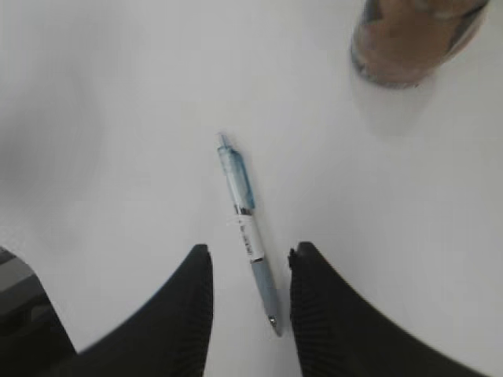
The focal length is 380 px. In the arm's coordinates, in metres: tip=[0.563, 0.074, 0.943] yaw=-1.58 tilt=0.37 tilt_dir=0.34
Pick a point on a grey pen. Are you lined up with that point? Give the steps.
Grey pen: pixel (231, 160)
Going straight down, the gripper lands at: (275, 191)
Error right in the image ≈ -0.030 m
Error up in the image ≈ 0.024 m
Image right, in the arm's axes = (cos(yaw), sin(yaw)) = (cos(-1.58), sin(-1.58)) = (-0.009, -1.000)
Image up, in the arm's axes = (-sin(yaw), cos(yaw)) = (1.000, -0.009)
Move = error right * image right + error up * image up = -0.030 * (-0.009, -1.000) + 0.024 * (1.000, -0.009) = (0.024, 0.030) m
New position = tip + move = (0.563, 0.074) + (0.024, 0.030) = (0.587, 0.104) m
Length of the move = sqrt(0.024^2 + 0.030^2) = 0.038 m
Lined up (within 0.02 m)? 0.038 >= 0.02, so no
